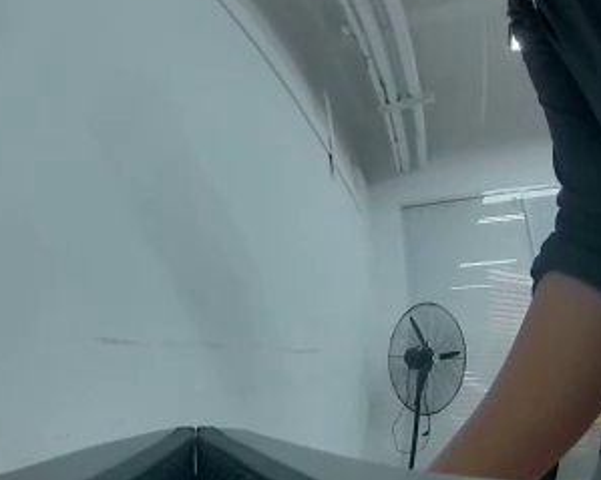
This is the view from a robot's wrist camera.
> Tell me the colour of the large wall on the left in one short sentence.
The wall is white with a pale bluish-grey tint.
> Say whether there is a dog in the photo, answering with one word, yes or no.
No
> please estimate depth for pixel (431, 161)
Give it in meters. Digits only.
2.85
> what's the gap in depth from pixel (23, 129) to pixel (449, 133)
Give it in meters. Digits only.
2.56
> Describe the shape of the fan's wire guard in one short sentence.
The fan's wire guard is round.
